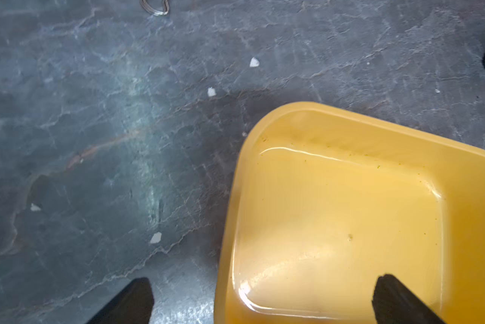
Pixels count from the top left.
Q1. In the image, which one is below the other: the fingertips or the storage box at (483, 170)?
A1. The fingertips.

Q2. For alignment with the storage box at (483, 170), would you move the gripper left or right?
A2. Right.

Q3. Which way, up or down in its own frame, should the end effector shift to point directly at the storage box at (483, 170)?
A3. Down.

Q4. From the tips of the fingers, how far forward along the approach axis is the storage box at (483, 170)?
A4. Approximately 12.2 centimetres.

